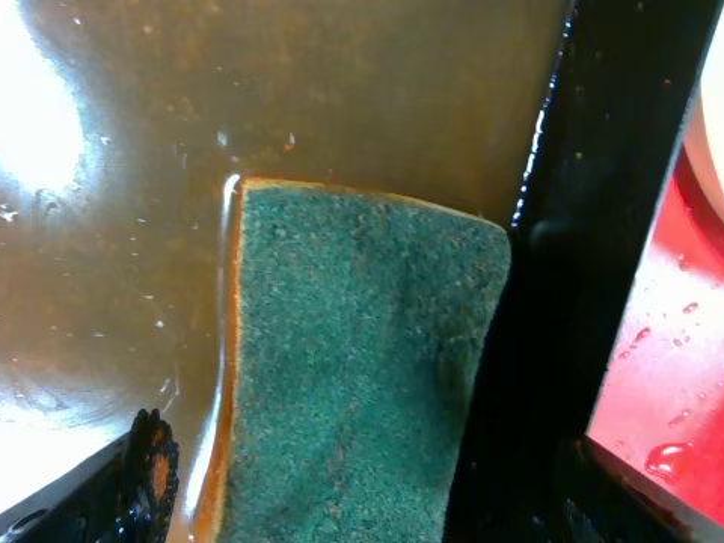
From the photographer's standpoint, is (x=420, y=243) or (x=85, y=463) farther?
(x=420, y=243)

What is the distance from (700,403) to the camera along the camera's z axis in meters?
0.15

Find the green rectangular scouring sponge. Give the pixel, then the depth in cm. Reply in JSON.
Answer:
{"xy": [358, 362], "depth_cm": 10.9}

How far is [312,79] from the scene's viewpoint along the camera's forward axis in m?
0.11

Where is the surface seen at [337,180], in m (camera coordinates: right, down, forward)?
(-0.006, -0.022, 0.116)

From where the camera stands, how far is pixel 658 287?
143 mm

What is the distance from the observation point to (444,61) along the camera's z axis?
0.12 meters

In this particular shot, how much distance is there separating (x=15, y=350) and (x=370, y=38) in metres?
0.11

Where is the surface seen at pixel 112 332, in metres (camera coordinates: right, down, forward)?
(-0.058, 0.014, 0.112)

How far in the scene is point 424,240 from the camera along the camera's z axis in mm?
105

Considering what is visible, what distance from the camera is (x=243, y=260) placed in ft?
0.33

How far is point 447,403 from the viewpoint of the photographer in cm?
11.6

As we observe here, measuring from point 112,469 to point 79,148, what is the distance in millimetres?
68

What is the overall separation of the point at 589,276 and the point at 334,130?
0.209 ft

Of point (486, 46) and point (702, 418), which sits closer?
point (486, 46)

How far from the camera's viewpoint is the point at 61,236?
106 mm

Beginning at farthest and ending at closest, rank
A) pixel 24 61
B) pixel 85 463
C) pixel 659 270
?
pixel 659 270, pixel 24 61, pixel 85 463

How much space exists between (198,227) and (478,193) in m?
0.07
